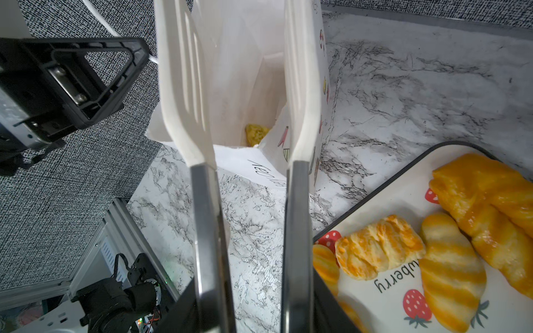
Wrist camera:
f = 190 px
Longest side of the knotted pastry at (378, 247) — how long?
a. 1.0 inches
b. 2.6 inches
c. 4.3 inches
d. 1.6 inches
c.
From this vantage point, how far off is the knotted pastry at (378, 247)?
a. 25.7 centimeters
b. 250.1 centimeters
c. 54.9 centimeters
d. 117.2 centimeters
a.
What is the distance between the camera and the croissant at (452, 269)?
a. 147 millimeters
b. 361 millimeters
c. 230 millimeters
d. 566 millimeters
c.
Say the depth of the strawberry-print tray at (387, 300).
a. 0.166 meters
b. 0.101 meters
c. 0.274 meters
c.
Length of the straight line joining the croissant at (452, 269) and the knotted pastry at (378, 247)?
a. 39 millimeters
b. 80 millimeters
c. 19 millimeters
b.
